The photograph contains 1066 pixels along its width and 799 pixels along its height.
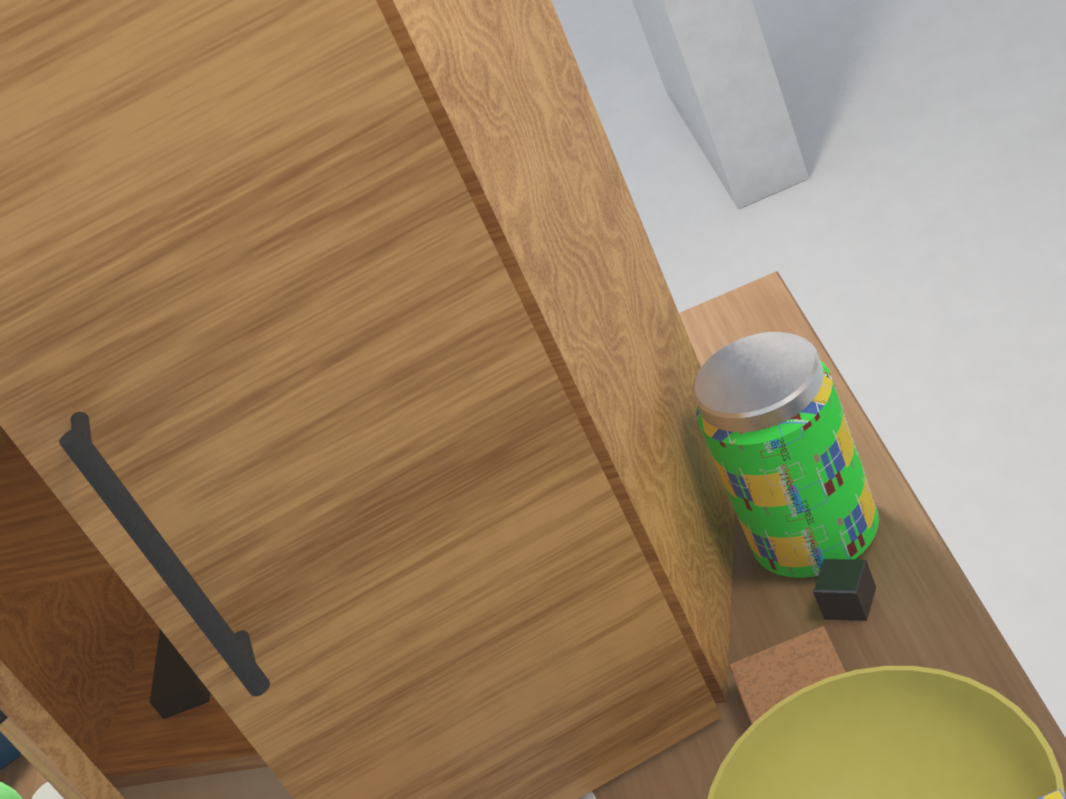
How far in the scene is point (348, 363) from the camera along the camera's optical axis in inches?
26.49

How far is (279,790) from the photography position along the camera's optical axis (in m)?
0.959

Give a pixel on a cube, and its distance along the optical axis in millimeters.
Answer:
(845,589), 869 millimeters

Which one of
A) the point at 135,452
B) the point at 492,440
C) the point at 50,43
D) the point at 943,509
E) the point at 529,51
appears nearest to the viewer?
the point at 50,43

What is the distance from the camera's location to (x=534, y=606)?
77.6 centimetres

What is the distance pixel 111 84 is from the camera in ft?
1.905

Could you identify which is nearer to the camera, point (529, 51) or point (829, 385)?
point (529, 51)

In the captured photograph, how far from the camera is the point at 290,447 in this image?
2.245 ft

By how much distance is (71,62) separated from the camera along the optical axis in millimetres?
572

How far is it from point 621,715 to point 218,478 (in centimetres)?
28.8

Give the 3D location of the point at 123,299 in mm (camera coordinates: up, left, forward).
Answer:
(43, 175, 624)

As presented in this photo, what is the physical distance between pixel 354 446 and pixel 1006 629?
1.545 m

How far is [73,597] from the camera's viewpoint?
1.047m

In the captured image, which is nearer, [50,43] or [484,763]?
[50,43]

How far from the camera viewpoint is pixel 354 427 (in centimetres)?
69.0

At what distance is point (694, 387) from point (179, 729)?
0.441 m

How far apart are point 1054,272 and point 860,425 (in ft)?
5.610

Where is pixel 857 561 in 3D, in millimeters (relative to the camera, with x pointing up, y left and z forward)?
(-98, -196, 882)
